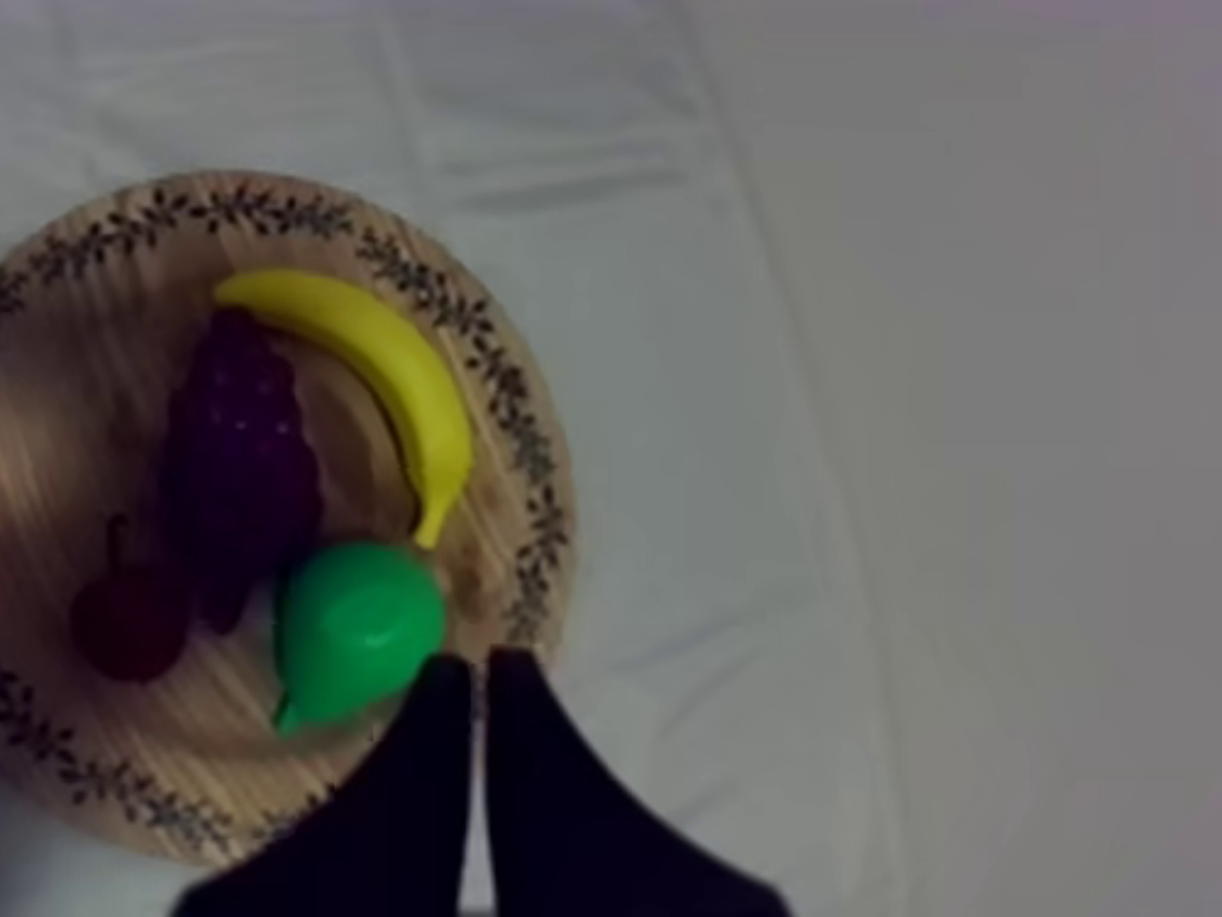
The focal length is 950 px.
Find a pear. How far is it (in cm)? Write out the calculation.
Position in the image: (352, 632)
Edge pixels: (274, 637), (442, 637)
Size in pixels = 442 − 274 = 168 px
Real size ≈ 6.7 cm
Depth = focal length × real size ÷ size in pixels = 950 × 6.7 ÷ 168 = 37.9 cm
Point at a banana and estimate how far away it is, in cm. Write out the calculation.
Position in the image: (413, 384)
Edge pixels: (279, 268), (463, 490)
Size in pixels = √((463 − 279)² + (490 − 268)²) = 288 px
Real size ≈ 12.4 cm
Depth = focal length × real size ÷ size in pixels = 950 × 12.4 ÷ 288 = 40.9 cm
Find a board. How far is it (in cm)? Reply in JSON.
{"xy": [13, 415], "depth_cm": 35.0}
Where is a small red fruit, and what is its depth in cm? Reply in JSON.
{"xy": [132, 623], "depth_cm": 32.9}
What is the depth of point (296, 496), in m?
0.359
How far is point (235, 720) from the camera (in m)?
0.377
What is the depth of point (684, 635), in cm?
48.3
